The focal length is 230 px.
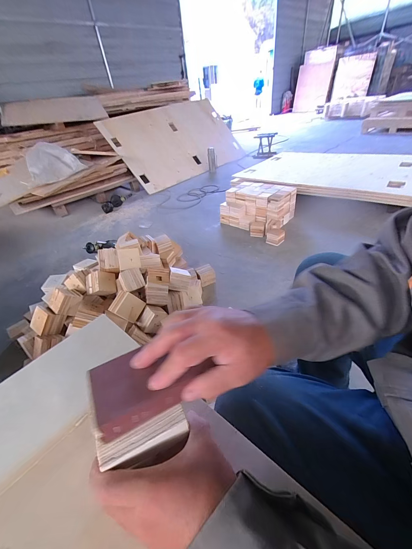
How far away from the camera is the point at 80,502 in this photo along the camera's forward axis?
0.279m

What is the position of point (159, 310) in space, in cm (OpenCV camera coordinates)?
(-20.0, 15.7, 101.6)

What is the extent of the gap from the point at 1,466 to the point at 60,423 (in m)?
0.074

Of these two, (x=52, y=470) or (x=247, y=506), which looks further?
(x=52, y=470)

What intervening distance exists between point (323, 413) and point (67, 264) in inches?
79.30

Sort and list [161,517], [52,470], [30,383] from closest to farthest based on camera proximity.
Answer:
1. [161,517]
2. [52,470]
3. [30,383]

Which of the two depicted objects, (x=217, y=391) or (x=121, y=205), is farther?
(x=121, y=205)

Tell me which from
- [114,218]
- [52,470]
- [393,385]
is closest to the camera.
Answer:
[393,385]

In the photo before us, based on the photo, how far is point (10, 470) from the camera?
0.997ft

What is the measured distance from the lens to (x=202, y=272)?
1.332 meters

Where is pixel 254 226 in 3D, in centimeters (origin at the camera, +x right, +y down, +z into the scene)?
(35.6, -35.3, 172.7)

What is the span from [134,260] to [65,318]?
1.225 ft

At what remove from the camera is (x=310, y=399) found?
37.0 centimetres

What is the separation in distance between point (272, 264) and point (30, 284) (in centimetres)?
164.8

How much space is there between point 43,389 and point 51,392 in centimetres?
1.5

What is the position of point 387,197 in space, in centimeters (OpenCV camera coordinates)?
(122.3, -51.5, 157.3)

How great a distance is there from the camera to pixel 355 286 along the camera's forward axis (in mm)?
294

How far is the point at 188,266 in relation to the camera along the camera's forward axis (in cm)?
149.7

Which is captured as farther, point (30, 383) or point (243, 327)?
point (30, 383)

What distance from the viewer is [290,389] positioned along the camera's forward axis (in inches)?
15.33

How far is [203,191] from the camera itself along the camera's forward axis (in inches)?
107.40

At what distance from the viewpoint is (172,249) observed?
4.772 ft

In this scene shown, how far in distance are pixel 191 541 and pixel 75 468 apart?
0.643ft
